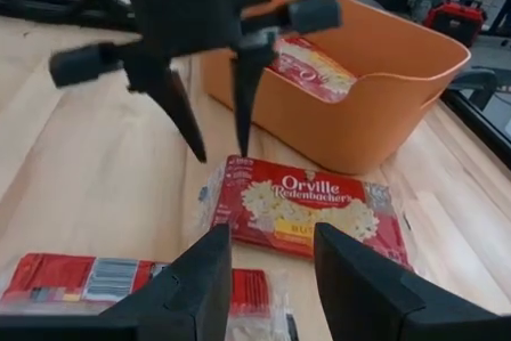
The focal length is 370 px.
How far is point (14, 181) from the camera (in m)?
0.30
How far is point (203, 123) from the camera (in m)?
0.41
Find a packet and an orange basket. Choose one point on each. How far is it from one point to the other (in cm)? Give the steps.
Packet: at (268, 197), depth ≈ 31.1 cm
Orange basket: at (405, 61), depth ≈ 42.8 cm
Offset in the image plane ≈ 22.6 cm
Depth offset = 42.8 - 31.1 = 11.7 cm
Total distance = √(offset in the image plane² + depth offset²) = √(22.6² + 11.7²) = 25.4 cm
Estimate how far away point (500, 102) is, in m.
2.65
